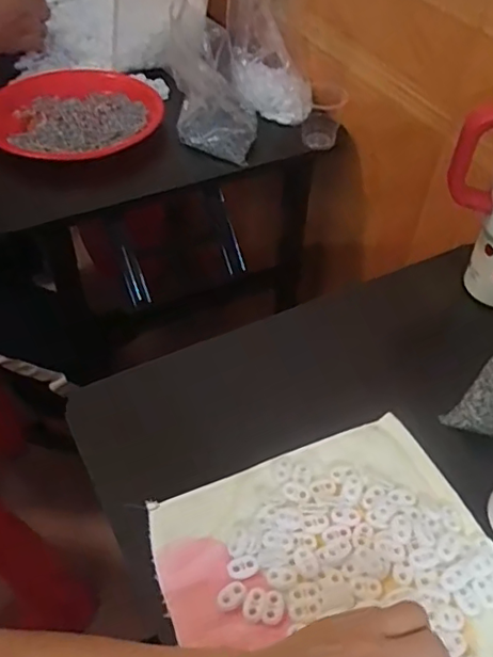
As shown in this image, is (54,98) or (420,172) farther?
(54,98)

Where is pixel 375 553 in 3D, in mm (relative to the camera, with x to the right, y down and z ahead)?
(93, 162, 425)

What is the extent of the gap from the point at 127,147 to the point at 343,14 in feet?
1.119

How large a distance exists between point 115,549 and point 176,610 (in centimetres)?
96.1

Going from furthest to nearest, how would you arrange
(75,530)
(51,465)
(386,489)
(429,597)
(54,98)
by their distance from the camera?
(51,465) > (75,530) > (54,98) > (386,489) > (429,597)

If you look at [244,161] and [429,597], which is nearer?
[429,597]

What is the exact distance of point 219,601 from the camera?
1.329 feet

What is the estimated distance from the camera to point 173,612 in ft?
1.324

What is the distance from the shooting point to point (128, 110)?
0.924m

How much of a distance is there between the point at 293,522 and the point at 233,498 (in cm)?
5.2

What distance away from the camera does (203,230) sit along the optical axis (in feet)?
3.295

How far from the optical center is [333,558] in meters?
0.424

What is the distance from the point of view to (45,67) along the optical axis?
102.9 cm

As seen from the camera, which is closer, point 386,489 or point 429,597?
point 429,597

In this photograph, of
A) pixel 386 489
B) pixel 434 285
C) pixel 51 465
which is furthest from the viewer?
pixel 51 465

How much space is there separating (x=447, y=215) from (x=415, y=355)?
0.747ft

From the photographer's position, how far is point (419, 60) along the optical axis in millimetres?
733

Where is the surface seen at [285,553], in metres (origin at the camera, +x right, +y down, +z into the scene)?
(0.028, 0.162, 0.426)

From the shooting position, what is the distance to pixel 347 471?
1.543 feet

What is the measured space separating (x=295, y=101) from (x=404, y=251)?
26.8 cm

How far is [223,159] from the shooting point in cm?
81.4

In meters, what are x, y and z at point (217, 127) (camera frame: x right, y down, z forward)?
(-0.038, -0.267, 0.819)

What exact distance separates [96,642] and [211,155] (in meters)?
0.619
